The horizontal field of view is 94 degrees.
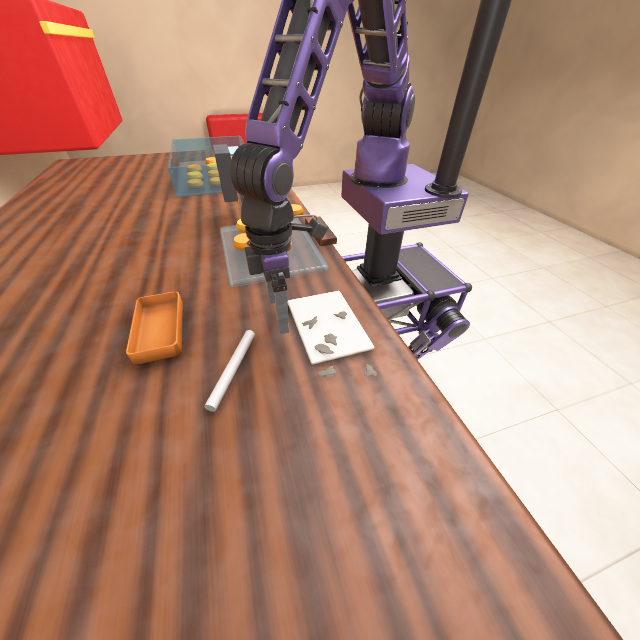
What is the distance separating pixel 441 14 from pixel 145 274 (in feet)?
12.197

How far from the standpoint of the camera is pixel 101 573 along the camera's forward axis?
30.8cm

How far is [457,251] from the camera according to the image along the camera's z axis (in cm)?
229.3

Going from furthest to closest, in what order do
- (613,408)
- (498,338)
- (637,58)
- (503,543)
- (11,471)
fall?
(637,58) → (498,338) → (613,408) → (11,471) → (503,543)

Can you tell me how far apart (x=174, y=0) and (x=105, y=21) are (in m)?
0.520

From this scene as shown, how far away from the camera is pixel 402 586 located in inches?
11.93

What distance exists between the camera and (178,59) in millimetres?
2396

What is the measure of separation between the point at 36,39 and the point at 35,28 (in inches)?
1.45

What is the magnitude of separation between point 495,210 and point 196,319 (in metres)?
3.194

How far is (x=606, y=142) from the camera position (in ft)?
7.476

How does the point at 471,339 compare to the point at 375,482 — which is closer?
the point at 375,482

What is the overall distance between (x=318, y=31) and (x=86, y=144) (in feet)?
5.812

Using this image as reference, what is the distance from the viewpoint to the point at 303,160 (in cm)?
318.4

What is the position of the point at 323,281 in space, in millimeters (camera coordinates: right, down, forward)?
(8, -91, 699)

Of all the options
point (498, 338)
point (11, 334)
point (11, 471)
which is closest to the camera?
point (11, 471)

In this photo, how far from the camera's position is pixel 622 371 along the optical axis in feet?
4.739

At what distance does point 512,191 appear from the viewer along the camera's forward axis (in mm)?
3089

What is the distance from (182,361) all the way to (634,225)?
3.195m

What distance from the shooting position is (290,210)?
0.430m

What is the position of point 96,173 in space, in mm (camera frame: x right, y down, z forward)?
(-960, -629, 1277)

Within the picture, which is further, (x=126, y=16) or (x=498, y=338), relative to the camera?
(x=126, y=16)

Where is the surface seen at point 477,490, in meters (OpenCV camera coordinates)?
(0.196, 0.212, 0.370)

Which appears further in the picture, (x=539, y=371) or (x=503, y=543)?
(x=539, y=371)
